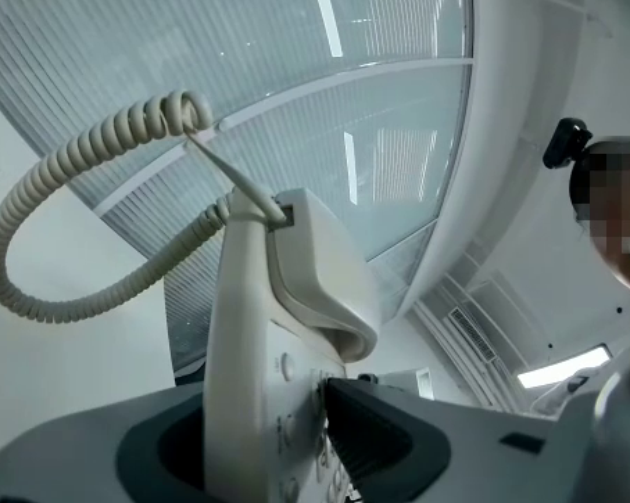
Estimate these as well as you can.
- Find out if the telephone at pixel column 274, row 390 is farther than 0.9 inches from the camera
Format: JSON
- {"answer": true}
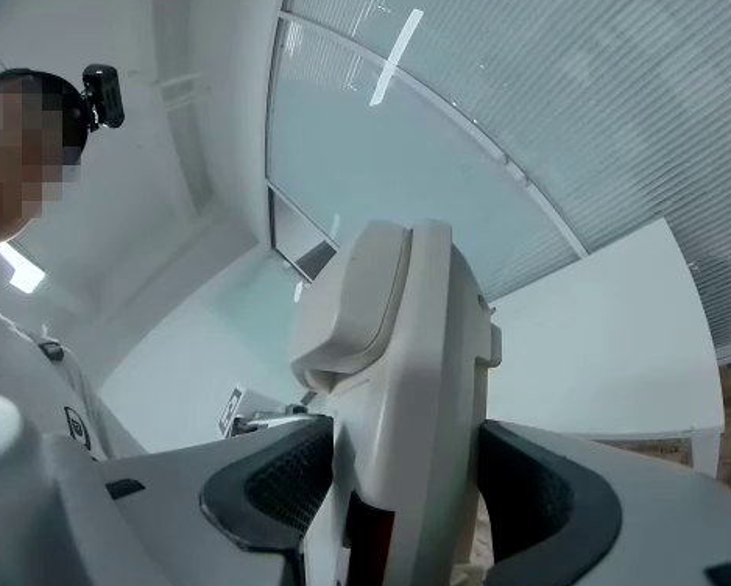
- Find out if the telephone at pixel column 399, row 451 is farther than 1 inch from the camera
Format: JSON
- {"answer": true}
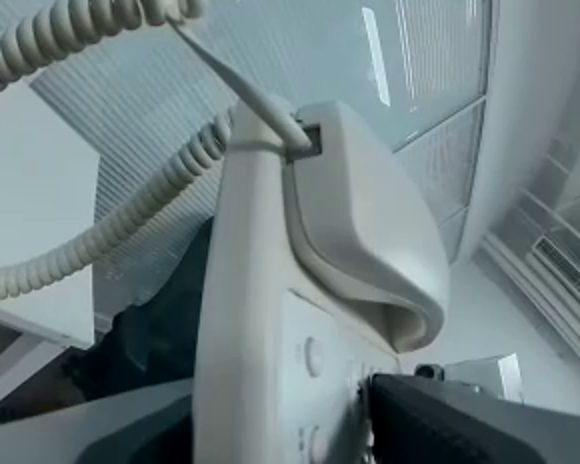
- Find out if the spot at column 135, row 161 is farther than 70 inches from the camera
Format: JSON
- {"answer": false}
